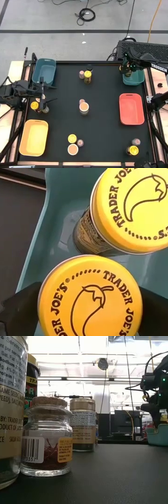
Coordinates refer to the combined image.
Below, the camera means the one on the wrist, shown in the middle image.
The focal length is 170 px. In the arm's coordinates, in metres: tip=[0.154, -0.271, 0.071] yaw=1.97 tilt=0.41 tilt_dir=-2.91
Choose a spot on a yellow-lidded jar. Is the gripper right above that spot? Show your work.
Yellow-lidded jar: at (90, 305)
Spot straight below the gripper: (86, 288)
Gap right in the image ≈ -0.004 m
Gap up in the image ≈ -0.003 m
Image right, in the arm's axes = (cos(yaw), sin(yaw)) = (cos(1.97), sin(1.97)) = (-0.389, 0.921)
Image up, in the arm's axes = (-sin(yaw), cos(yaw)) = (-0.921, -0.389)
Move = gap right × image right + gap up × image up = -0.004 × (-0.389, 0.921) + (-0.003) × (-0.921, -0.389) = (0.004, -0.003) m
Goal = tip + move = (0.154, -0.271) + (0.004, -0.003) = (0.158, -0.274) m
Length of the move = √(0.004² + (-0.003)²) = 0.005 m
Lined up (within 0.02 m)? 0.005 < 0.02, so yes
